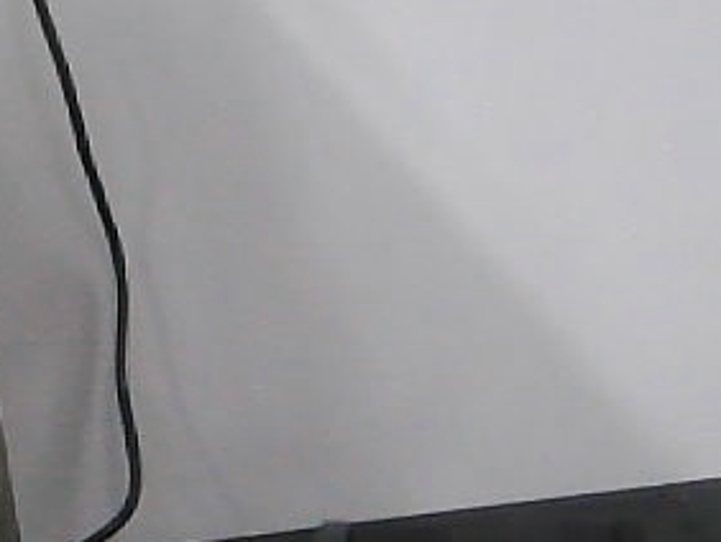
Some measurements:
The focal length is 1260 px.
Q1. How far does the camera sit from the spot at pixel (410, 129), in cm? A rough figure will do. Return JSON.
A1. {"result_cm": 82}

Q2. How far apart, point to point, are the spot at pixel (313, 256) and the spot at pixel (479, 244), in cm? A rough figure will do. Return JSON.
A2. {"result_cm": 11}

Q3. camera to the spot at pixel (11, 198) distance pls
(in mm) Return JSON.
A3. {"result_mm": 831}

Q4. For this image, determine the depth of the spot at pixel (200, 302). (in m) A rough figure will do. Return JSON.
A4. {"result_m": 0.84}

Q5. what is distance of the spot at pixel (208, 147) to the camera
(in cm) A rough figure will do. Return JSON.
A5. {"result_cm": 82}

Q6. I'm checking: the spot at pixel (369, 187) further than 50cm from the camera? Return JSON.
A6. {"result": true}

